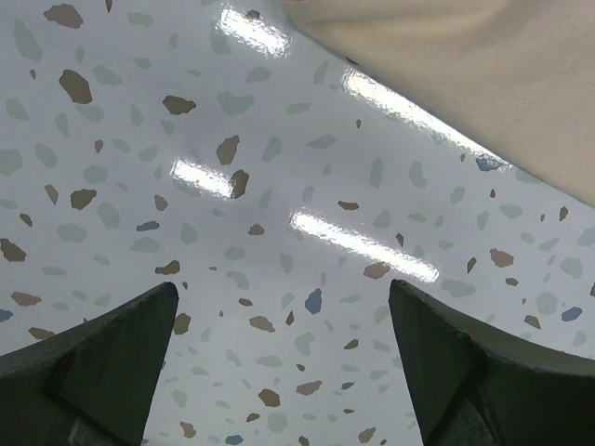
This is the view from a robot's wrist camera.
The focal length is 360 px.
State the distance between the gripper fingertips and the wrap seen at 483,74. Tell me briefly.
Something like 16.5 cm.
